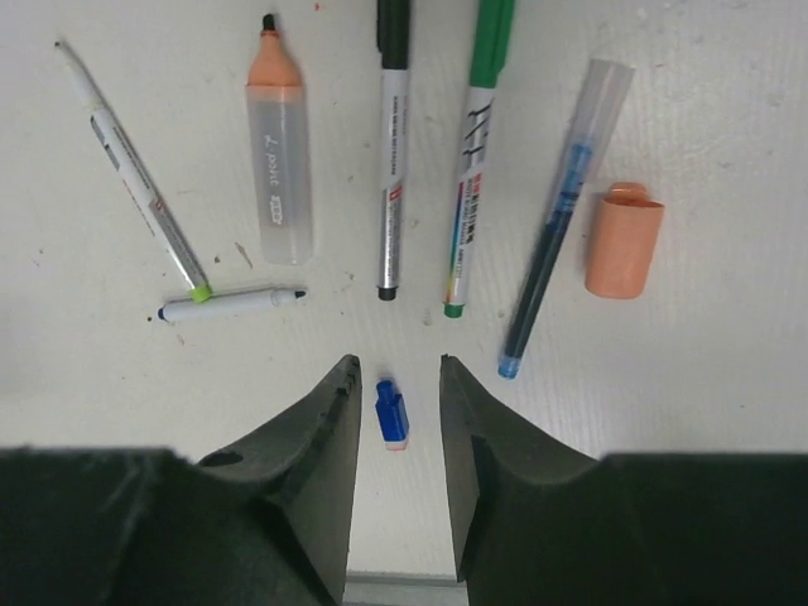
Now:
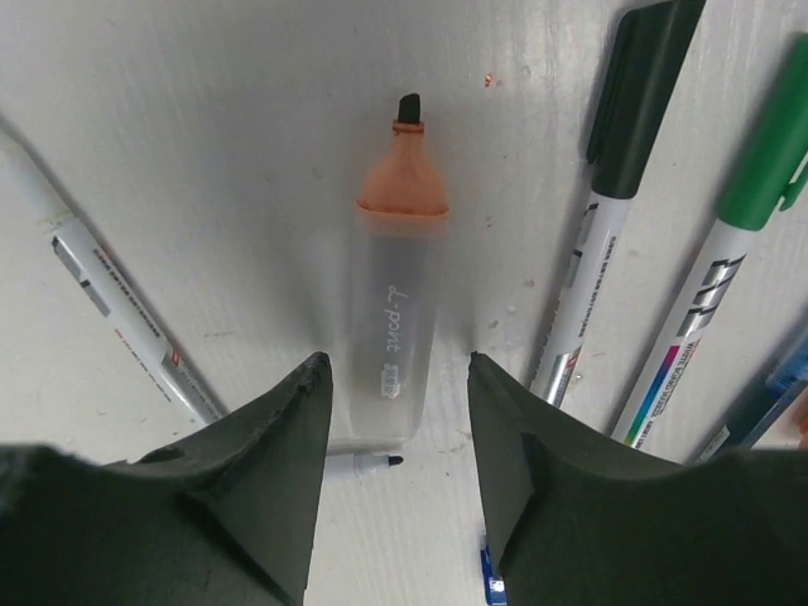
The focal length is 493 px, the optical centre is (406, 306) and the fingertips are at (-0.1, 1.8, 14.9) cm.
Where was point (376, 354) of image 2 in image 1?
[265, 189]
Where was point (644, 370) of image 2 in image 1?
[451, 208]
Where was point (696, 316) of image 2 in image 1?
[469, 156]
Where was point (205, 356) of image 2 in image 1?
[178, 208]
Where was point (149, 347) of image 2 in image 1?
[142, 194]
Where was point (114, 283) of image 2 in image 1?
[123, 149]
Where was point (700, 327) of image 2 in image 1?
[476, 164]
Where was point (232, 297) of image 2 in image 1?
[191, 162]
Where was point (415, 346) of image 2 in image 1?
[289, 182]
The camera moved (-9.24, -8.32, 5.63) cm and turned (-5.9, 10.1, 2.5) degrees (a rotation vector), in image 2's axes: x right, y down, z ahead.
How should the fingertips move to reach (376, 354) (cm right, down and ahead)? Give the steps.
In image 1: (265, 189)
Lens distortion: small
Without the rotation = (265, 189) rotated by (5.9, -10.1, -2.5) degrees = (152, 132)
Shift in x = 152 - 376 = -224 px
Pixels from centre = 152 - 406 = -254 px
Depth = (focal length · move right - pixels from centre · move ahead) / shift = (493 · (-9.24) - (-254) · 5.63) / (-224) = (-4555.32 - (-1430.02)) / (-224) = -3125.3 / (-224) = 14.0 cm
Right of the camera = (x - centre x) · depth / focal length = (376 - 406) · 14.0 / 493 = -0.9 cm
Down from the camera = (y - centre y) · depth / focal length = (354 - 306) · 14.0 / 493 = 1.4 cm
From the fingertips = (right, down, depth) - fingertips = (-0.9, 1.4, 14.0) - (-0.1, 1.8, 14.9) = (-0.8, -0.4, -0.9) cm
Is that point where the fingertips would close? yes
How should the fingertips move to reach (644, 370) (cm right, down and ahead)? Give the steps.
In image 1: (451, 208)
Lens distortion: small
Without the rotation = (451, 208) rotated by (5.9, -10.1, -2.5) degrees = (358, 154)
Shift in x = 358 - 644 = -286 px
Pixels from centre = 358 - 406 = -48 px
Depth = (focal length · move right - pixels from centre · move ahead) / shift = (493 · (-9.24) - (-48) · 5.63) / (-286) = (-4555.32 - (-270.24)) / (-286) = -4285.08 / (-286) = 15.0 cm
Right of the camera = (x - centre x) · depth / focal length = (644 - 406) · 15.0 / 493 = 7.2 cm
Down from the camera = (y - centre y) · depth / focal length = (370 - 306) · 15.0 / 493 = 1.9 cm
From the fingertips = (right, down, depth) - fingertips = (7.2, 1.9, 15.0) - (-0.1, 1.8, 14.9) = (7.3, 0.1, 0.1) cm
Is that point where the fingertips would close? no
